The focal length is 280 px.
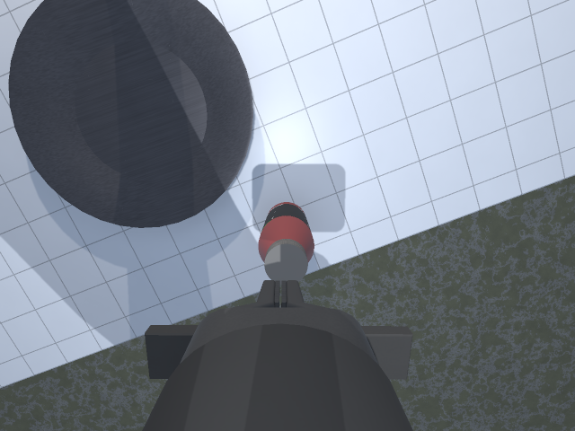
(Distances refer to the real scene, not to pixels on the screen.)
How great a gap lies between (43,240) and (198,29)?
29.7cm

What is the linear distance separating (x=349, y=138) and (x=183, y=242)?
0.226 metres

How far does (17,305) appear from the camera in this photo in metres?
0.351

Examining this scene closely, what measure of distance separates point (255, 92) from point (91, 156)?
0.193 meters

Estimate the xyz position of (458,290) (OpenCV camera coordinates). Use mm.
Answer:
(802, 352, 1334)

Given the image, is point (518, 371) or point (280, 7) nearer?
point (280, 7)

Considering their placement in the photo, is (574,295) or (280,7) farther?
(574,295)

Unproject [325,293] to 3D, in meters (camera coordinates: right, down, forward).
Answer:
(0.179, 0.364, 1.335)

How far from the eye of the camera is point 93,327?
1.171 feet

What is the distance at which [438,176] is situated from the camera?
323 millimetres

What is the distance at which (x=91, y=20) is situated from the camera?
281mm

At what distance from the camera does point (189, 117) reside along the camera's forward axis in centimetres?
30.6

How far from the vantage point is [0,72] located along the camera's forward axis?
0.301 m

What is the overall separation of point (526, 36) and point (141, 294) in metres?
0.514

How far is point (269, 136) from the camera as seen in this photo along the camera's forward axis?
0.314 metres

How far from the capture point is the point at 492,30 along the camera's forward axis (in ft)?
0.966

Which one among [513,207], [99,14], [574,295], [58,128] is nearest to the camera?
[99,14]
